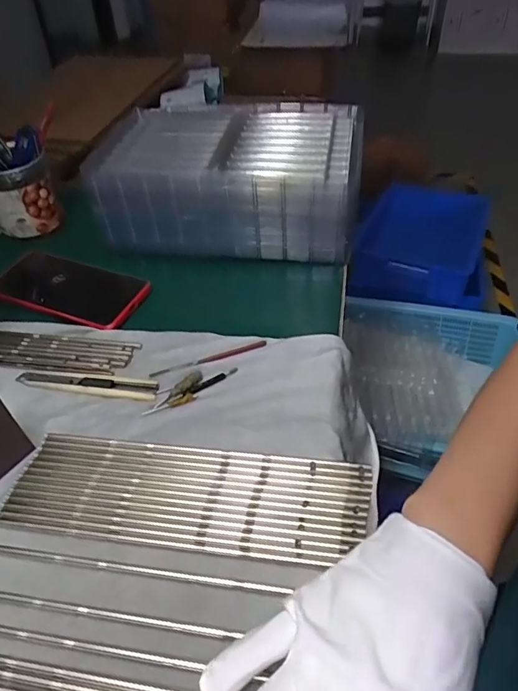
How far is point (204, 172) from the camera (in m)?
0.52
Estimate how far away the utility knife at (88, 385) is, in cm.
43.7
